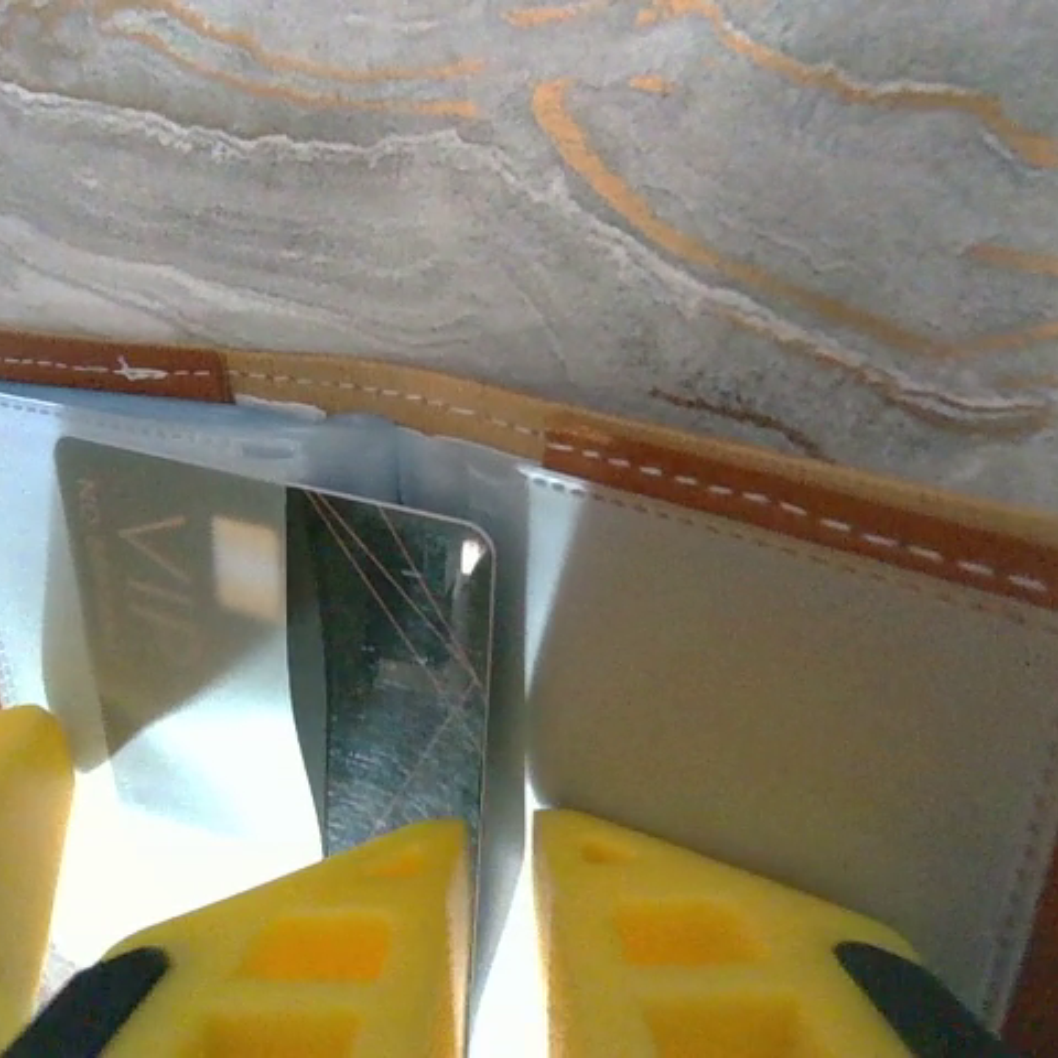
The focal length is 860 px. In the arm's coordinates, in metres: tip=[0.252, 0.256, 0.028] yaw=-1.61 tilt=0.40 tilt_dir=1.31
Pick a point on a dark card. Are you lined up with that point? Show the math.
Dark card: at (402, 662)
Spot straight below the gripper: (507, 847)
Offset right in the picture ~ -0.011 m
Offset up in the picture ~ 0.022 m
Picture right, in the arm's axes = (cos(yaw), sin(yaw)) = (cos(-1.61), sin(-1.61)) = (-0.039, -0.999)
Picture up, in the arm's axes = (-sin(yaw), cos(yaw)) = (0.999, -0.039)
Move = offset right * picture right + offset up * picture up = -0.011 * (-0.039, -0.999) + 0.022 * (0.999, -0.039) = (0.022, 0.010) m
New position = tip + move = (0.252, 0.256) + (0.022, 0.010) = (0.274, 0.266) m
Length of the move = sqrt(0.022**2 + 0.010**2) = 0.024 m
Lined up (within 0.02 m)? 0.024 >= 0.02, so no
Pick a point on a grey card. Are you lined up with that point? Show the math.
Grey card: at (148, 618)
Spot straight below the gripper: (507, 847)
Offset right in the picture ~ -0.043 m
Offset up in the picture ~ 0.022 m
Picture right, in the arm's axes = (cos(yaw), sin(yaw)) = (cos(-1.61), sin(-1.61)) = (-0.039, -0.999)
Picture up, in the arm's axes = (-sin(yaw), cos(yaw)) = (0.999, -0.039)
Move = offset right * picture right + offset up * picture up = -0.043 * (-0.039, -0.999) + 0.022 * (0.999, -0.039) = (0.024, 0.042) m
New position = tip + move = (0.252, 0.256) + (0.024, 0.042) = (0.276, 0.298) m
Length of the move = sqrt(0.024**2 + 0.042**2) = 0.048 m
Lined up (within 0.02 m)? 0.048 >= 0.02, so no
